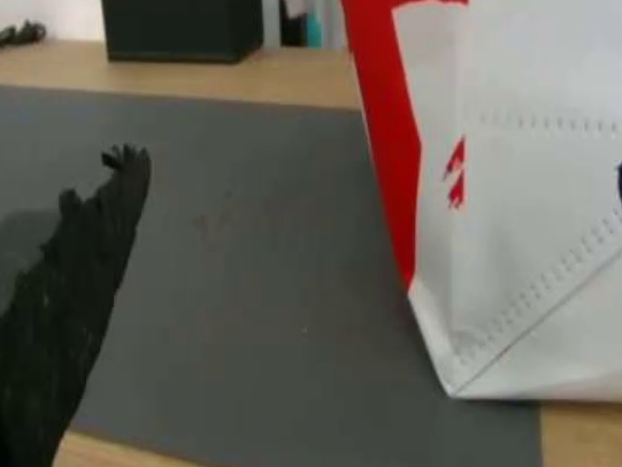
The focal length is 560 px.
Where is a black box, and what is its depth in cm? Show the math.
Location: (168, 12)
Edges: (104, 14), (262, 12)
Apparent size = sqrt((262 - 104)**2 + (14 - 12)**2) = 158 px
Physical size ~ 22.7 cm
Depth = focal length * physical size / apparent size = 560 * 22.7 / 158 = 80.5 cm
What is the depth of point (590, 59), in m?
0.224
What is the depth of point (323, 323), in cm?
34.0
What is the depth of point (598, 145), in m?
0.231
